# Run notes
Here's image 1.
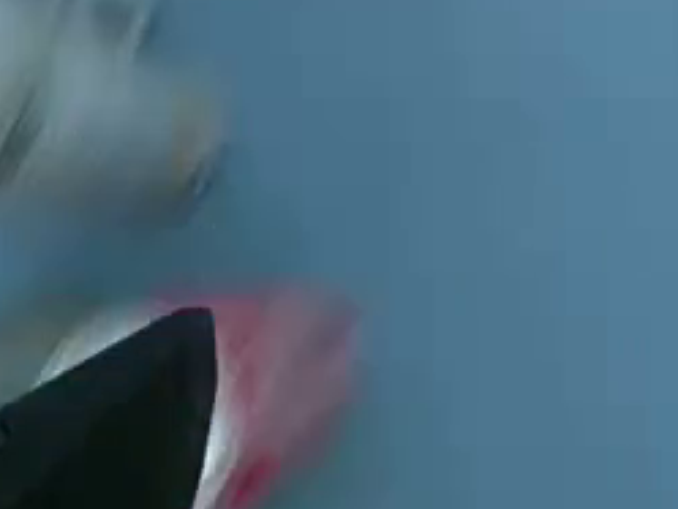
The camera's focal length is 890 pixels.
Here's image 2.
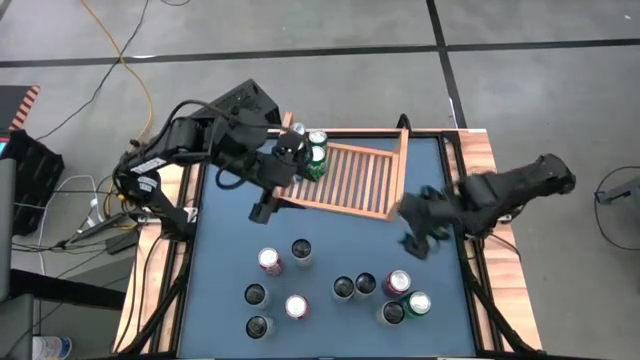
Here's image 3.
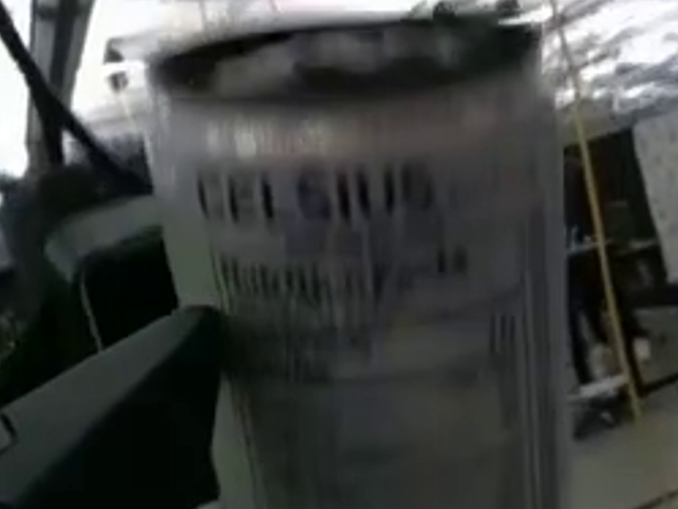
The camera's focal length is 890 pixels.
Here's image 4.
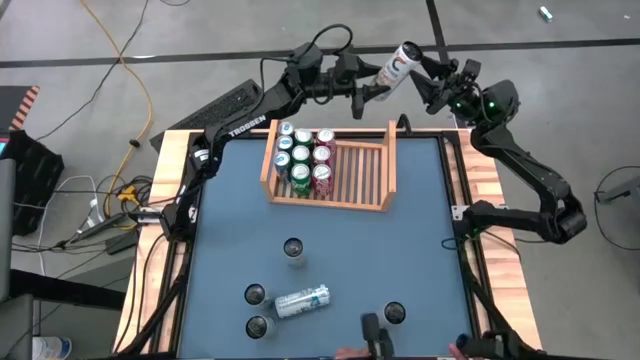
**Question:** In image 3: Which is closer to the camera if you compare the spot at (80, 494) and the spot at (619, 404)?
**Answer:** I'd say the spot at (80, 494).

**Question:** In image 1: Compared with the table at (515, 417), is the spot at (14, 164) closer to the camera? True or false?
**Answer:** true

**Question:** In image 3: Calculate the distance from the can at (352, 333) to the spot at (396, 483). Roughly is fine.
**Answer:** That's roughly 25 millimeters.

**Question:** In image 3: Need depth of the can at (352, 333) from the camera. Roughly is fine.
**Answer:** Its depth is about 125 millimeters.

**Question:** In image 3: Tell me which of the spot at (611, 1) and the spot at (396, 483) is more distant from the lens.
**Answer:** The spot at (611, 1) is more distant.

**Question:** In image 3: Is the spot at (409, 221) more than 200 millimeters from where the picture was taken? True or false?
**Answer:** false

